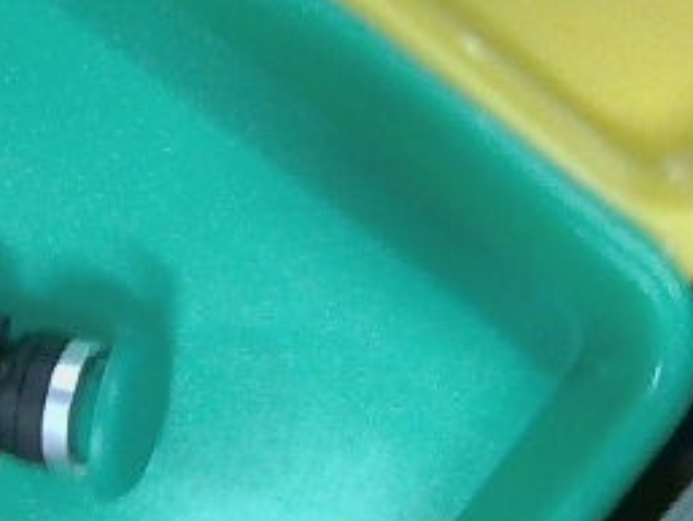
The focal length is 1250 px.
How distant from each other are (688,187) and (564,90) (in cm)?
3.8

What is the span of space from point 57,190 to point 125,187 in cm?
1.6

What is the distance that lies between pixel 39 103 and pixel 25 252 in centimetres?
3.4

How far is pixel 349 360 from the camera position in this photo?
290mm

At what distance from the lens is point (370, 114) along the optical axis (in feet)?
0.881

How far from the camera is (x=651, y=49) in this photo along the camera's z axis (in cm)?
29.1

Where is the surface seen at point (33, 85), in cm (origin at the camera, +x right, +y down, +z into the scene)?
(-7.2, -4.0, 29.0)

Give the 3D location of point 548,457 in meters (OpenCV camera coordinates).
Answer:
(0.045, 0.044, 0.278)

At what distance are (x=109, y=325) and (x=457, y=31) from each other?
0.340 ft

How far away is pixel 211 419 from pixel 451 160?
8.3 cm

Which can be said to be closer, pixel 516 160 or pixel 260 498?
pixel 516 160

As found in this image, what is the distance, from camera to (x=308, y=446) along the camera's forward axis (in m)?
0.291

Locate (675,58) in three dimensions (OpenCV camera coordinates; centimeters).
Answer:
(7.5, -4.6, 29.1)

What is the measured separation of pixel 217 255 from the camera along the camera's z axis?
29.0 cm

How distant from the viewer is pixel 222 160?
0.289 metres

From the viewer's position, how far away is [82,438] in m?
0.266

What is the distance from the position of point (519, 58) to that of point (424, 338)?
0.067 metres

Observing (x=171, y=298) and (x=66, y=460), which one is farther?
(x=171, y=298)

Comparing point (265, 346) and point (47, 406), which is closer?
point (47, 406)

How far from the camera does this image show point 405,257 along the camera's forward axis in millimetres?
288

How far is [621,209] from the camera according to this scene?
26.3cm
